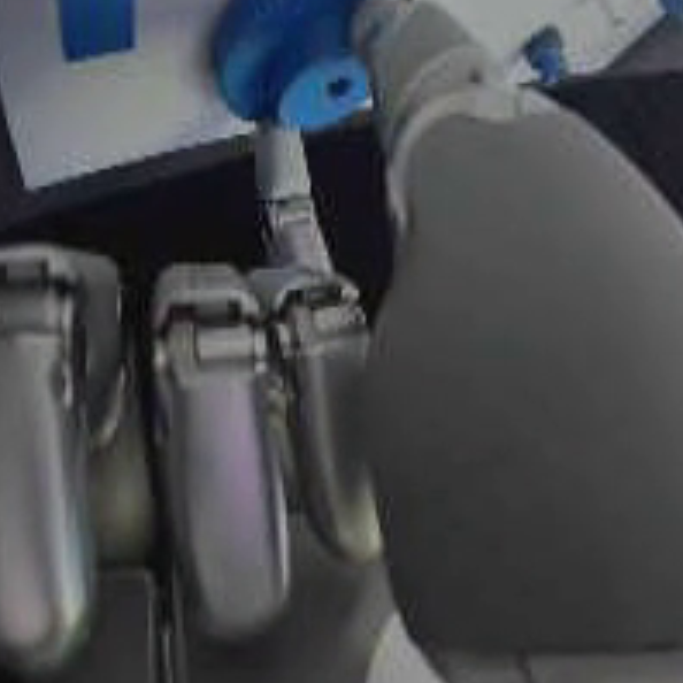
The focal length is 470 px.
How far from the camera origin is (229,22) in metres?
0.098

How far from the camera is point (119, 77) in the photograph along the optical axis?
0.104 meters

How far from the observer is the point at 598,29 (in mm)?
227

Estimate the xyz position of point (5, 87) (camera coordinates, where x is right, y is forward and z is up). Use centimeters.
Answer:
(-8.0, 8.7, 4.2)

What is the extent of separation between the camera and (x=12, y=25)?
7.4 centimetres

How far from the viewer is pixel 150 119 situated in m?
0.126

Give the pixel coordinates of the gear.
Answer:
(298,29)

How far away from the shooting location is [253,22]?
9.3cm

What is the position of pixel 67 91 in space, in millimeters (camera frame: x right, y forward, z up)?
(-70, 99, 46)

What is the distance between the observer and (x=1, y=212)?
0.134 meters

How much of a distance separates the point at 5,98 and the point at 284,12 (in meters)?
0.070

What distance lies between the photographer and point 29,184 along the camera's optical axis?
12.4cm
